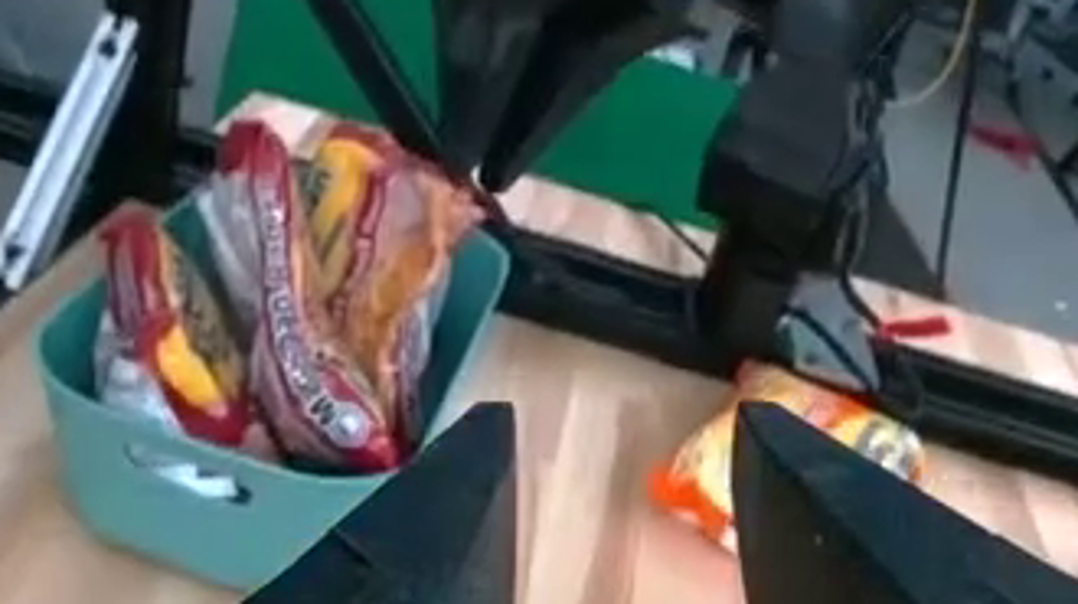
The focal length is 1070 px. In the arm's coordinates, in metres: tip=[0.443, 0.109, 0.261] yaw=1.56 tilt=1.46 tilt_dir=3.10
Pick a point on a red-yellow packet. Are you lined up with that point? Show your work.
Red-yellow packet: at (690, 481)
Where the gripper would land, going straight down: below the picture
Gap right in the picture ≈ 0.108 m
Gap up in the picture ≈ 0.313 m
Picture right, in the arm's axes = (cos(yaw), sin(yaw)) = (cos(1.56), sin(1.56)) = (0.011, 1.000)
Picture up, in the arm's axes = (-sin(yaw), cos(yaw)) = (-1.000, 0.011)
Move = gap right × picture right + gap up × picture up = 0.108 × (0.011, 1.000) + 0.313 × (-1.000, 0.011) = (-0.312, 0.111) m
New position = tip + move = (0.443, 0.109) + (-0.312, 0.111) = (0.131, 0.220) m
Length of the move = √((-0.312)² + 0.111²) = 0.331 m
Lined up (within 0.02 m)? 0.331 ≥ 0.02, so no
